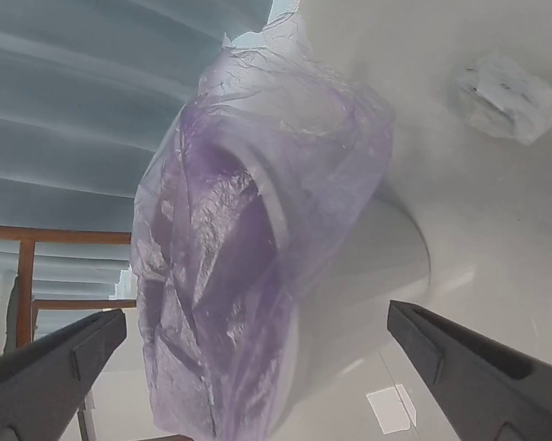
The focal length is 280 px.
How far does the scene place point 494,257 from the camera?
0.233m

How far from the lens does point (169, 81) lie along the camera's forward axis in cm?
56.6

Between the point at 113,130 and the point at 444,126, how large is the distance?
668 mm

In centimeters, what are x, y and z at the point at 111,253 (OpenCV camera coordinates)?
(-61.5, 14.0, 98.8)

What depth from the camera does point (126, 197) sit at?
31.01 inches

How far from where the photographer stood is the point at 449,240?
0.270 meters

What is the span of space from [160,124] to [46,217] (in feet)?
1.473

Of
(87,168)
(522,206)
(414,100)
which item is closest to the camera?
(522,206)

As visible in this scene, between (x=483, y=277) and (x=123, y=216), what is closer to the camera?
(x=483, y=277)

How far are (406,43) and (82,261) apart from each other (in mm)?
1172

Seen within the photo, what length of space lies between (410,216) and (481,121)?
5.02 inches

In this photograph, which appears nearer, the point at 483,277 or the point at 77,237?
the point at 483,277

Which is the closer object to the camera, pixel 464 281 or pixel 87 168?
pixel 464 281

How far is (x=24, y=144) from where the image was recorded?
0.530 metres

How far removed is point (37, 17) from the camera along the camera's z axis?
13.20 inches

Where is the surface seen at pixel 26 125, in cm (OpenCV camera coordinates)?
(-58.9, -20.4, 50.7)

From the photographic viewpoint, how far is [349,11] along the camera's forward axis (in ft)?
1.192

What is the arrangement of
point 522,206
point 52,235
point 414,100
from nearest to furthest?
point 522,206 < point 414,100 < point 52,235

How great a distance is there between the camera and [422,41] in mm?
286

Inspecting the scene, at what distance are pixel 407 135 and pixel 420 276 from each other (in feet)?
0.526

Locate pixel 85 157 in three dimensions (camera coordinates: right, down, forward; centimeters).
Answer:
(-49.5, -15.0, 63.9)

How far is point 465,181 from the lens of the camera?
0.859 ft

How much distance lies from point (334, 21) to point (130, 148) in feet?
1.842
